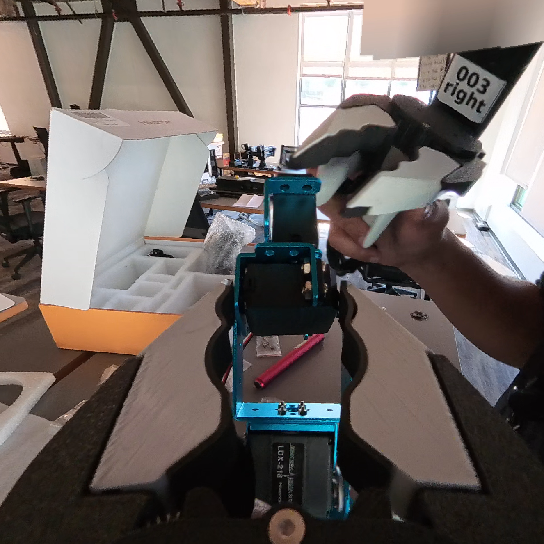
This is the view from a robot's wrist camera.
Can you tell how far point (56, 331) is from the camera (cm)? Estimated at 54.3 cm.
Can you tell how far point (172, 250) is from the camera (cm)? Estimated at 80.7 cm.
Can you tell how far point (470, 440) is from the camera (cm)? Estimated at 6.3 cm.
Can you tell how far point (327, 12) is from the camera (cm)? Estimated at 551.3 cm.
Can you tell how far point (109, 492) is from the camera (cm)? Estimated at 5.7 cm.
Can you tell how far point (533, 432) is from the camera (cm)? Estimated at 26.7 cm.
